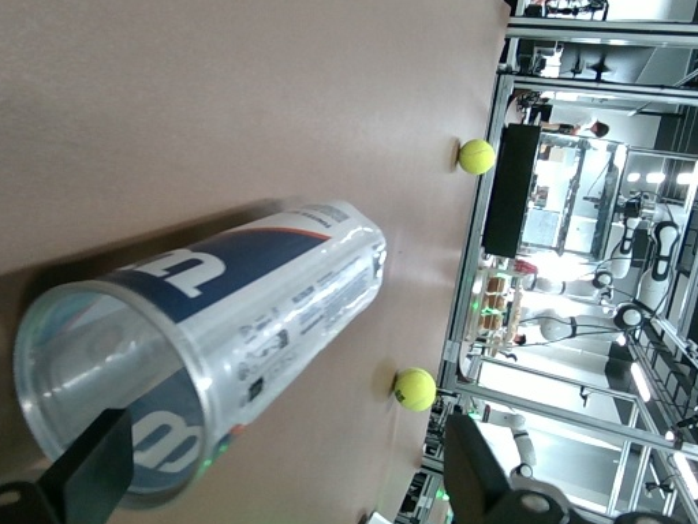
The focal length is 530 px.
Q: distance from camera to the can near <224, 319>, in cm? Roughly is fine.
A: 17 cm
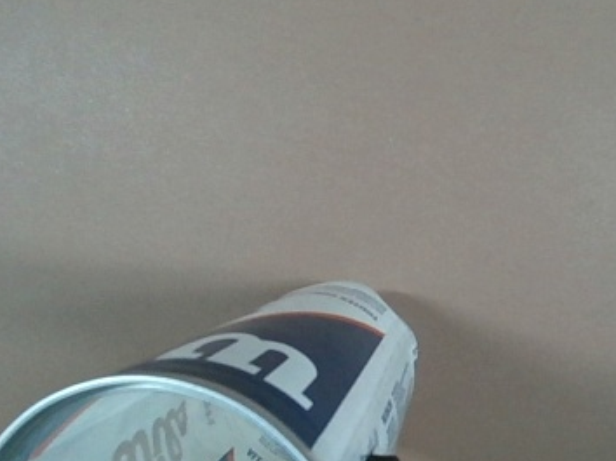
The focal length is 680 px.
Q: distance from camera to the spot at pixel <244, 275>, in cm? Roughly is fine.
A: 35 cm
